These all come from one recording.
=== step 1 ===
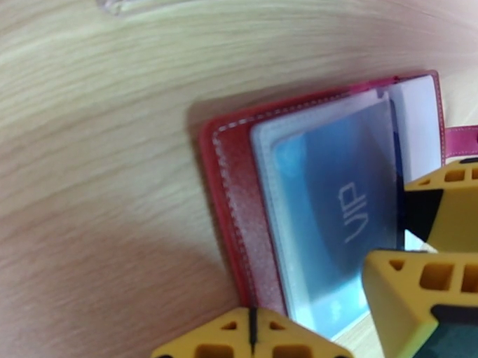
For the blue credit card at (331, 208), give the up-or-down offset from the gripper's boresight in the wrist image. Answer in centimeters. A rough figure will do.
3 centimeters up

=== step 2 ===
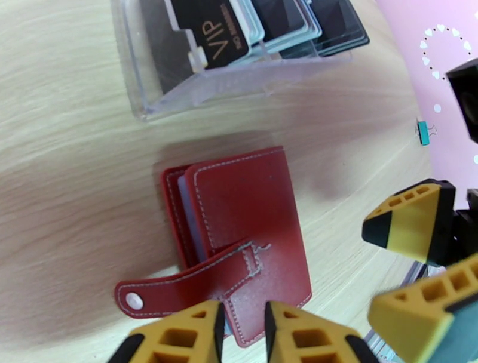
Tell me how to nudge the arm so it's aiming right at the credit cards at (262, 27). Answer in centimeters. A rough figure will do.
1 centimeter to the right / 11 centimeters up

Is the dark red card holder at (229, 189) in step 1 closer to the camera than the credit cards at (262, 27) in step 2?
Yes

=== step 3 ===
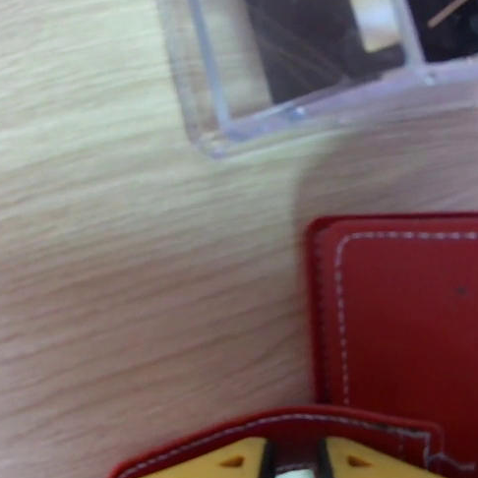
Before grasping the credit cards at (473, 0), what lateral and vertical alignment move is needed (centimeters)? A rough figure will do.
3 centimeters to the right / 10 centimeters up

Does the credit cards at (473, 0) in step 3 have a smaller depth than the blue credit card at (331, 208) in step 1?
Yes

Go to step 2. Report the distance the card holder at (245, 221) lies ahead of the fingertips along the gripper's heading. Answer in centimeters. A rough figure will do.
5 centimeters

